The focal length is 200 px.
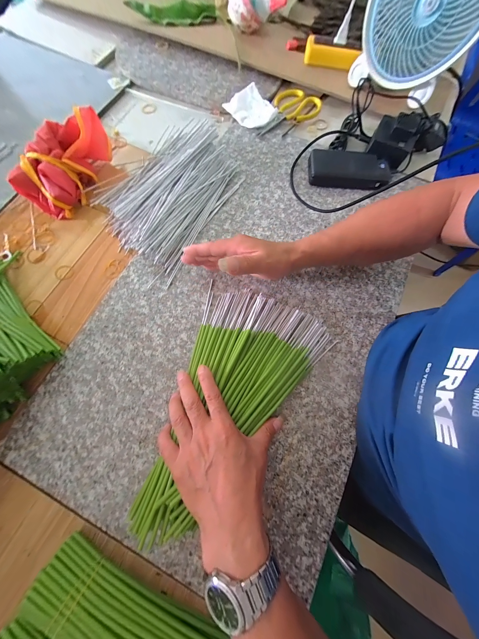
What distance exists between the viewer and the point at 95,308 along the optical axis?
1.113ft

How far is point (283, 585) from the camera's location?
18.3cm

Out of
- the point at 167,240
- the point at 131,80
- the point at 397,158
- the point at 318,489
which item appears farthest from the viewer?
the point at 131,80

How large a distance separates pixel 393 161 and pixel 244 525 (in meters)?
0.63

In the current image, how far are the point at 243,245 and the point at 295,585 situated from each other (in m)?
0.43

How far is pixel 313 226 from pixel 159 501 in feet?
1.56

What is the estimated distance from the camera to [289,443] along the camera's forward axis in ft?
0.94

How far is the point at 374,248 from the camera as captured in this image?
0.952ft

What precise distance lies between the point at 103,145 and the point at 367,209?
19.86 inches

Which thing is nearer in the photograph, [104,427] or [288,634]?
[288,634]

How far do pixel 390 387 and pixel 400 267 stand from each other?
0.23m

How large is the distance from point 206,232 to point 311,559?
0.51 metres

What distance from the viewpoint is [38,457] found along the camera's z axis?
0.908ft

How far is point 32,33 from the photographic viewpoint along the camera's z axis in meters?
0.62

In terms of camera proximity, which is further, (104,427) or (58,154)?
(58,154)

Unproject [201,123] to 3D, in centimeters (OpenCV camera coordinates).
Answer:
(-7.3, -38.2, 39.3)

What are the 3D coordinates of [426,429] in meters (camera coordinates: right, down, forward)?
(0.163, 0.096, 0.176)

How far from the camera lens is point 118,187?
15.81 inches

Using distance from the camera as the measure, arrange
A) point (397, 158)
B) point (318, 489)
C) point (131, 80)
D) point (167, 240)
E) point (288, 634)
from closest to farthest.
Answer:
point (288, 634) < point (318, 489) < point (167, 240) < point (397, 158) < point (131, 80)

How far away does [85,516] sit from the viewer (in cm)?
26.0

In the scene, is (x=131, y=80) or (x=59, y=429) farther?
(x=131, y=80)

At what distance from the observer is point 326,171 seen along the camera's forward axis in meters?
0.39

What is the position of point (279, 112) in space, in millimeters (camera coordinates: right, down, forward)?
(92, -475, 463)
